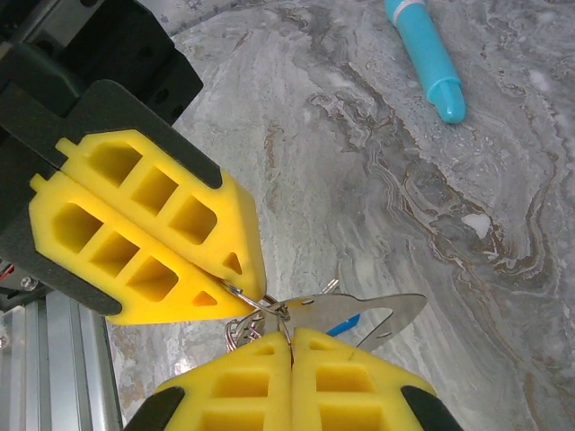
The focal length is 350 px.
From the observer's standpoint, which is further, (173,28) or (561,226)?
(173,28)

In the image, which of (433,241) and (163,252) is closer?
(163,252)

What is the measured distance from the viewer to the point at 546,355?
0.21 metres

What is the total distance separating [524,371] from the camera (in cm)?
20.3

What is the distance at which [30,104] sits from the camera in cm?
8.4

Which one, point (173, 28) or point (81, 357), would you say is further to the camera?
point (173, 28)

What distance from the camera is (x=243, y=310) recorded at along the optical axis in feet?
0.32

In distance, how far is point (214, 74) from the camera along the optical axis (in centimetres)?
46.6

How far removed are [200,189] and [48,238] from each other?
3.9 centimetres

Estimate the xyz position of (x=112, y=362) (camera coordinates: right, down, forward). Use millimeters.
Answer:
(-134, 112, 265)

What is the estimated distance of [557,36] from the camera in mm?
360

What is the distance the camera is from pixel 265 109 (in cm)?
39.7

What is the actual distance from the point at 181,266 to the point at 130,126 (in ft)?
0.12

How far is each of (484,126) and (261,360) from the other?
12.64 inches

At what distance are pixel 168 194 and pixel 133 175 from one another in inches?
0.42

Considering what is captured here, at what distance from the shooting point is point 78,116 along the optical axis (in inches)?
3.35

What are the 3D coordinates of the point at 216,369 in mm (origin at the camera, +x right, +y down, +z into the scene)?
(-15, 31, 71)
